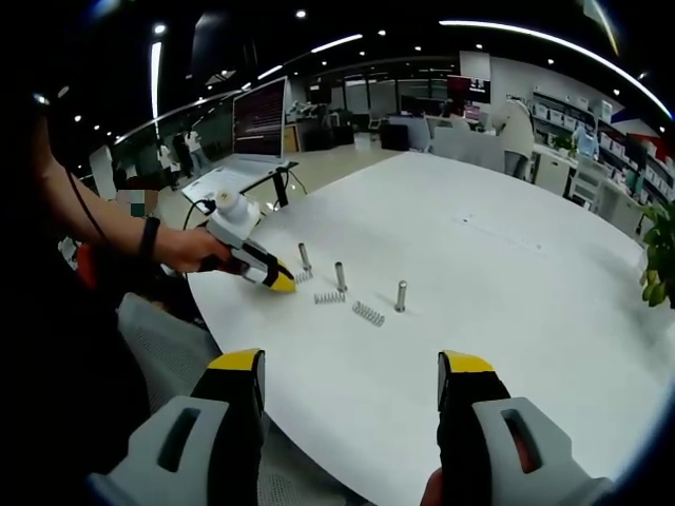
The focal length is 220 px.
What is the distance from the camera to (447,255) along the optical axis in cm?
42.3

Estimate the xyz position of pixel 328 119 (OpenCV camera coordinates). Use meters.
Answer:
(-0.425, -3.289, 4.590)

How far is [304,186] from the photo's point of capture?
2982 millimetres

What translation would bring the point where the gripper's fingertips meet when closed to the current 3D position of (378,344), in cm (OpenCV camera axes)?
(4.1, 6.0, 17.0)

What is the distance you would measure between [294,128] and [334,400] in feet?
17.286

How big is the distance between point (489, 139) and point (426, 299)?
1199mm

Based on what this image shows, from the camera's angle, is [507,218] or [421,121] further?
[421,121]

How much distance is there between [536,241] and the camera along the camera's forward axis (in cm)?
42.3

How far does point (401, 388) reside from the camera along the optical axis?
0.240 metres

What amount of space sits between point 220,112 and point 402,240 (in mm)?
6318

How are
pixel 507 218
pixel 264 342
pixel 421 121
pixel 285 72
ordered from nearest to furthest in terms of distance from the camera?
pixel 264 342, pixel 507 218, pixel 421 121, pixel 285 72

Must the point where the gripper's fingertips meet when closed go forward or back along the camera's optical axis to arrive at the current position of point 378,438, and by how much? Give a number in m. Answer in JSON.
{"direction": "forward", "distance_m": 0.067}

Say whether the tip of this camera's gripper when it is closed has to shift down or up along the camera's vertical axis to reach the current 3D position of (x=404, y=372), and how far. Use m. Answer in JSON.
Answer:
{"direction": "down", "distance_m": 0.088}

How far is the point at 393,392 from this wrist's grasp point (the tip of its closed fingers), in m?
0.163

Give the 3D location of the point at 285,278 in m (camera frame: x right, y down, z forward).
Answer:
(-0.102, 0.036, 0.363)

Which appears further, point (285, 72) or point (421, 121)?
point (285, 72)

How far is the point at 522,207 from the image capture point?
0.565m

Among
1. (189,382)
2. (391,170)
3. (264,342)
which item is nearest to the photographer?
(189,382)

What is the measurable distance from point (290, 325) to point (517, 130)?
2575 mm

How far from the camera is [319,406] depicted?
0.759 feet

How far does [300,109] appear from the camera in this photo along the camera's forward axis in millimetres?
4477

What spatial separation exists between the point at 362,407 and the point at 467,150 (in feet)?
4.334

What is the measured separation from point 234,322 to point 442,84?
18.637ft

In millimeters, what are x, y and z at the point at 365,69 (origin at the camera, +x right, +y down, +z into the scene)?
(475, -4706, 4084)

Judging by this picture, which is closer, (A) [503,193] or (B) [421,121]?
(A) [503,193]

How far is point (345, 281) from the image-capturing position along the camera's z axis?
0.398 m

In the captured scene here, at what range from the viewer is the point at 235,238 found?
290mm
